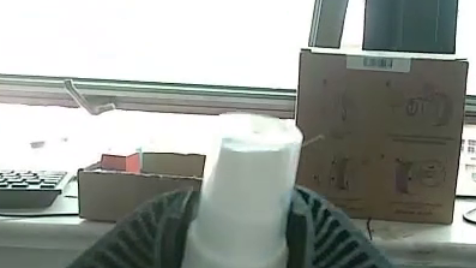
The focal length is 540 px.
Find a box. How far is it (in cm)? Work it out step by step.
Pixel: (379, 115)
Endpoints: (372, 217), (384, 52)
Span in pixels = sqrt((384 - 372)**2 + (217 - 52)**2) = 165 px
Real span ~ 18.3 cm
Depth = focal length * real span / span in pixels = 540 * 18.3 / 165 = 59.9 cm
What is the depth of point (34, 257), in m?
0.564
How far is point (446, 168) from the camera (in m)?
0.591
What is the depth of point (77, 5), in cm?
93.1
